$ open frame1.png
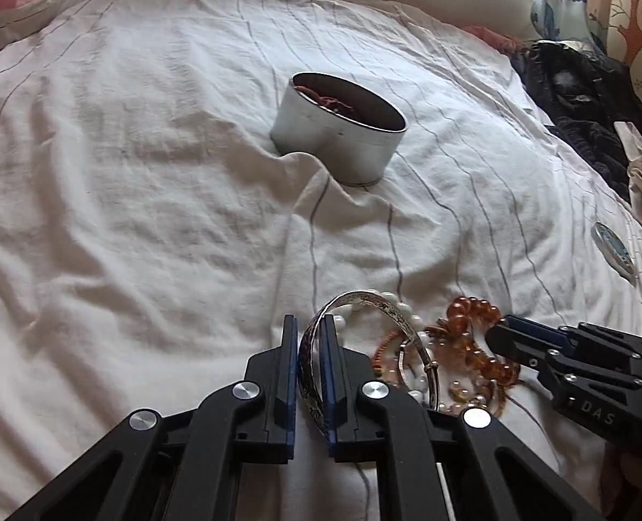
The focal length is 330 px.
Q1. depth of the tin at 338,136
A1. 20.7 centimetres

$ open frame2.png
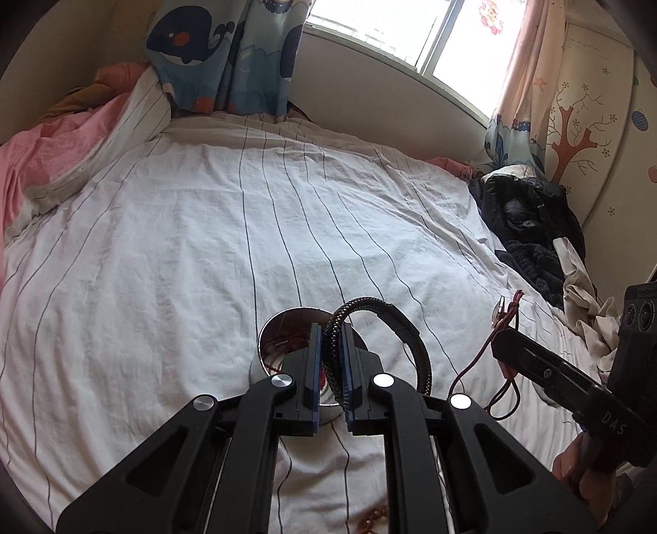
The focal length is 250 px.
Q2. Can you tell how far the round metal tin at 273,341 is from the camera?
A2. 20.5 centimetres

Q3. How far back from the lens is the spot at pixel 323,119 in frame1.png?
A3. 20.2 centimetres

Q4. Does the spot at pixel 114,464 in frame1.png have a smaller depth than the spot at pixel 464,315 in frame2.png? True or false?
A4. true

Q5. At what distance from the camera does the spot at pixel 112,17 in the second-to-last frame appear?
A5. 32.3 centimetres

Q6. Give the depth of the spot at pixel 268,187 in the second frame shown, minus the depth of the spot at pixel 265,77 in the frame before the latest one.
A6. 19.1 centimetres

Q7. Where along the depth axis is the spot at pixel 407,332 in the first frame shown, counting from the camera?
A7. 15.9 centimetres

